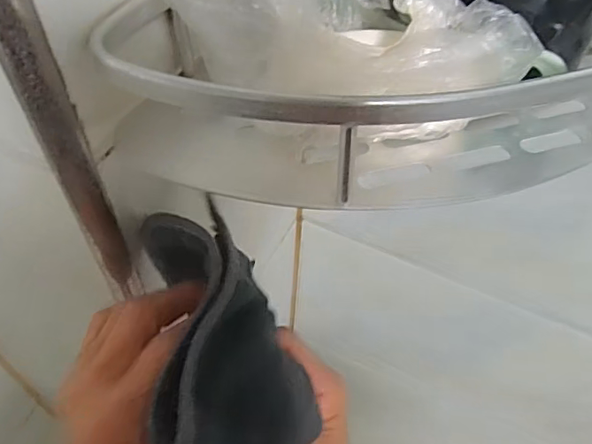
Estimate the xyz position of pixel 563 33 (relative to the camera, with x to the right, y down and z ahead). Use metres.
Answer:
(0.128, -0.090, 0.232)

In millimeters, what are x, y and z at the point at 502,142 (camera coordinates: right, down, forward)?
(94, -36, 227)

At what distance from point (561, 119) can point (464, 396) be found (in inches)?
26.84

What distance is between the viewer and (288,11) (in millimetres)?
171

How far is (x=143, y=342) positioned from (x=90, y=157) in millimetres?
88

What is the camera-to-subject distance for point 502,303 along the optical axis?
0.557 meters

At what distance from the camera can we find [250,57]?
0.189m

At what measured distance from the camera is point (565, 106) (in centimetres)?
24.3

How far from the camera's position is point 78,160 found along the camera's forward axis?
0.700 ft

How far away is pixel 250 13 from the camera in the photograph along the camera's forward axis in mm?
176

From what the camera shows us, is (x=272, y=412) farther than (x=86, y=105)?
Yes

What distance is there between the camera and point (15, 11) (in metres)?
0.157

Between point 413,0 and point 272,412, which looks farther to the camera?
point 272,412

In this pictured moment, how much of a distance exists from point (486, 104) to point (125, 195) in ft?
0.628

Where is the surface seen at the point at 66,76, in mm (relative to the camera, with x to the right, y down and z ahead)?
(-82, -53, 186)

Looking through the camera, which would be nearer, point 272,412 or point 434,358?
point 272,412

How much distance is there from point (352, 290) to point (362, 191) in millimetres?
605

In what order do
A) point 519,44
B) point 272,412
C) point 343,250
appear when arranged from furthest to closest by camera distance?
point 343,250 → point 272,412 → point 519,44

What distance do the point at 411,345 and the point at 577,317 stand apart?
33.2cm

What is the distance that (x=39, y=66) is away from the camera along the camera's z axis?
174mm

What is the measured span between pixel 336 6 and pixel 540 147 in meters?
0.112

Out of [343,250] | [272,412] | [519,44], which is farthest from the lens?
[343,250]

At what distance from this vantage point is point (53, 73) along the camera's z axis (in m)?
0.181
